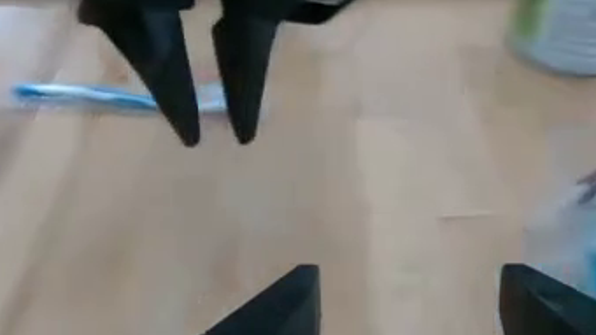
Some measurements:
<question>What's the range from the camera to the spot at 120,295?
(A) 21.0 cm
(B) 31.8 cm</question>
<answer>B</answer>
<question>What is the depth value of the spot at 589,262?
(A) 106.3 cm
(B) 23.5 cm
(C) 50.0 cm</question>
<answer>B</answer>
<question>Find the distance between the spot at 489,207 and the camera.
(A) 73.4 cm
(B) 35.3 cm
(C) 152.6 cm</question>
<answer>B</answer>
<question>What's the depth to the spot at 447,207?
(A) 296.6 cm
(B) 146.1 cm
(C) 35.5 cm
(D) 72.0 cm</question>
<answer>C</answer>
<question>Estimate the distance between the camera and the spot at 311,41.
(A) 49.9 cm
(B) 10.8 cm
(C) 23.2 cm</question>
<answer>A</answer>
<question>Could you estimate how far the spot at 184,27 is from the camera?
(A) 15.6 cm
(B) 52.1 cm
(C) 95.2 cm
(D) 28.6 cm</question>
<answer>B</answer>
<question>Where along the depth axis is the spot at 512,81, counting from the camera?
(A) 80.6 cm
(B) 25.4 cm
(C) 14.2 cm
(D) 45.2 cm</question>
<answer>D</answer>
